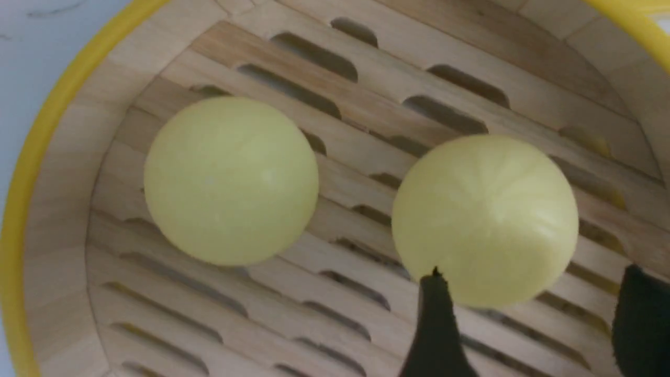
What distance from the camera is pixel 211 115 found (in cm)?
14.5

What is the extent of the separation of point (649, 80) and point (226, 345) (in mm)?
163

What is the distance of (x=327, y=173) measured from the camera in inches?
6.72

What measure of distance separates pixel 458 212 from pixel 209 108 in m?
0.08

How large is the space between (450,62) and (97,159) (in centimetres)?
12.7

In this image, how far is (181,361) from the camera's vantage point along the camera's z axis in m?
0.18

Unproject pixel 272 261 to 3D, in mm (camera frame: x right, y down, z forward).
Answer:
(-27, 24, 177)

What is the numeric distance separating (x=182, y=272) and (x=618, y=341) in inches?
5.61

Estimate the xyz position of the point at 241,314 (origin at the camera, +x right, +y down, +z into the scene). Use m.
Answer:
(-0.039, 0.045, 0.180)

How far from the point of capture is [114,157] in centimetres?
17.2

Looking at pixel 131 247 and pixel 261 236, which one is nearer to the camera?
pixel 261 236

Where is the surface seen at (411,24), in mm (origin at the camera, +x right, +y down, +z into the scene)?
(22, -58, 160)

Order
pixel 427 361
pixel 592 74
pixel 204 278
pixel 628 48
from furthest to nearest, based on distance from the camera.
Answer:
pixel 204 278, pixel 592 74, pixel 628 48, pixel 427 361

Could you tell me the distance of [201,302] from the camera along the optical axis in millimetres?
180

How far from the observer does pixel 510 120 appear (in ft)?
0.52

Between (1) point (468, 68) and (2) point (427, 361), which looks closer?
(2) point (427, 361)

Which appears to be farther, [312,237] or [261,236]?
[312,237]

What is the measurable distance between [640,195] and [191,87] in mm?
157

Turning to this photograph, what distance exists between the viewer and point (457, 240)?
0.14 meters

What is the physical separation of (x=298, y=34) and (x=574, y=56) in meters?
0.09

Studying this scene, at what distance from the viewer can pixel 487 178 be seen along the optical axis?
5.24 inches

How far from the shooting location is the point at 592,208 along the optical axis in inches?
6.24

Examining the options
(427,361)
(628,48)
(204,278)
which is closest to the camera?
(427,361)
